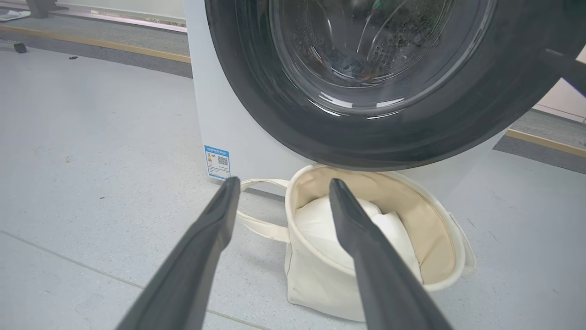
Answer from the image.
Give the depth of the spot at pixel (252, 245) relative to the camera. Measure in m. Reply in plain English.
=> The z-distance from the camera to the spot at pixel (252, 245) is 0.544 m.
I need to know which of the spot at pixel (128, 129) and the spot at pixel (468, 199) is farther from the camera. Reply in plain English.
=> Of the spot at pixel (128, 129) and the spot at pixel (468, 199), the one sitting further away is the spot at pixel (128, 129).
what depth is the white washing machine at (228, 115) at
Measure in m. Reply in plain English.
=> The photo places the white washing machine at (228, 115) at a depth of 0.498 m.
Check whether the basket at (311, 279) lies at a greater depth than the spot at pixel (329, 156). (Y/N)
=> N
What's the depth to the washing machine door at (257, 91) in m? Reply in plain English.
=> From the viewpoint of this photo, the washing machine door at (257, 91) is 0.393 m away.
